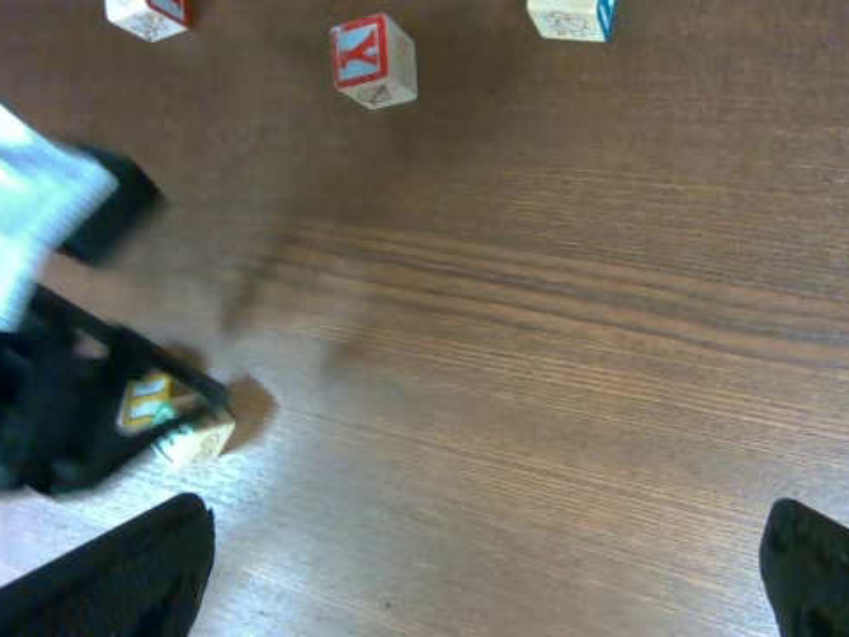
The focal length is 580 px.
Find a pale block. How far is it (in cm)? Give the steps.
Pixel: (374, 46)
Opposite edges: (332, 65), (413, 59)
Size in pixels = √((413 − 332)² + (65 − 59)²) = 81 px
Real size ≈ 4.0 cm
Depth = focal length × real size ÷ size in pixels = 580 × 4.0 ÷ 81 = 28.6 cm
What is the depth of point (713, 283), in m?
0.25
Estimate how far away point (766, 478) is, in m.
0.24
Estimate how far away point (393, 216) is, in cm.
30.3
